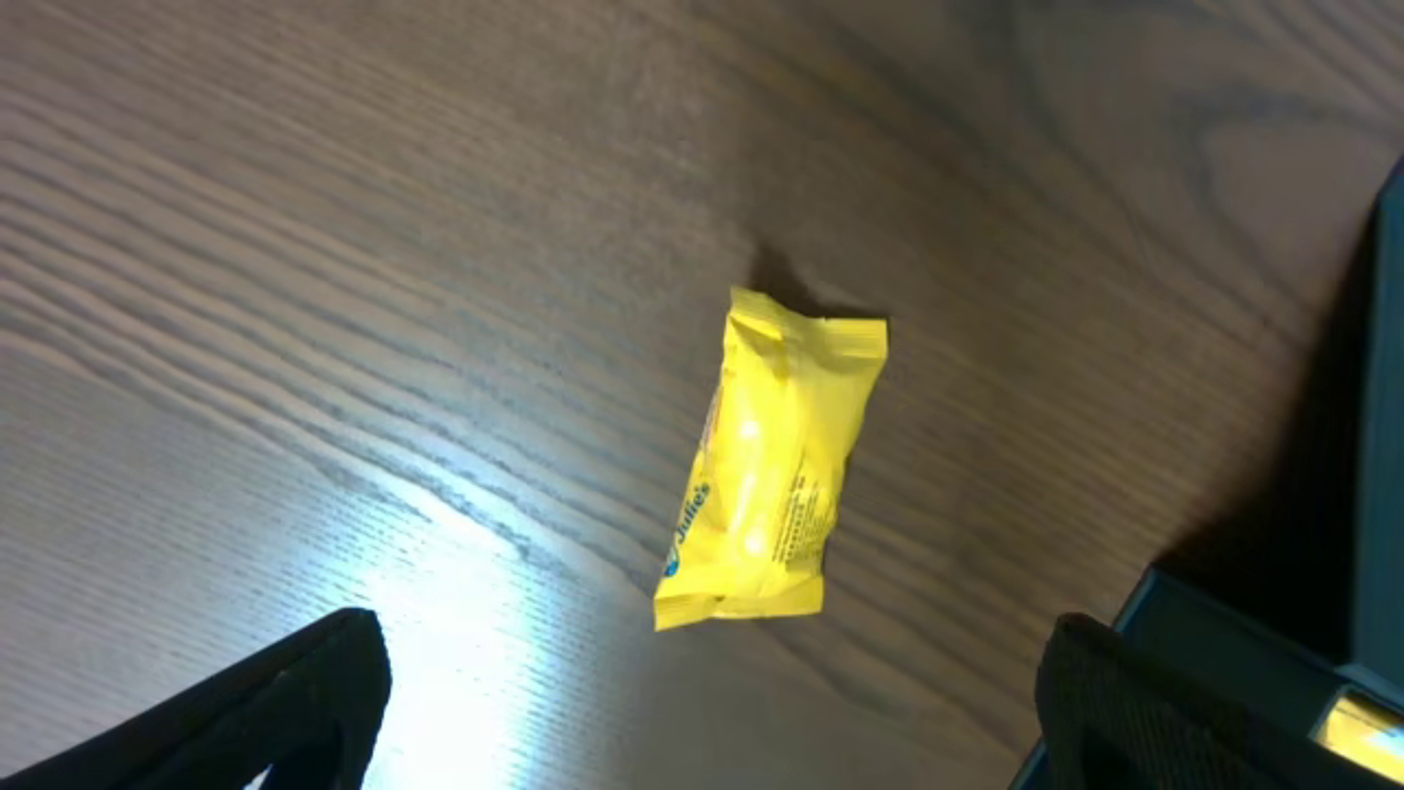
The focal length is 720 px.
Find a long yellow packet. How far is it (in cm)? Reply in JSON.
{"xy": [801, 363], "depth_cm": 23.0}
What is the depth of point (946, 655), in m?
0.28
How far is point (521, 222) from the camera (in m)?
0.25
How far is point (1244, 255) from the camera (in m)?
0.27
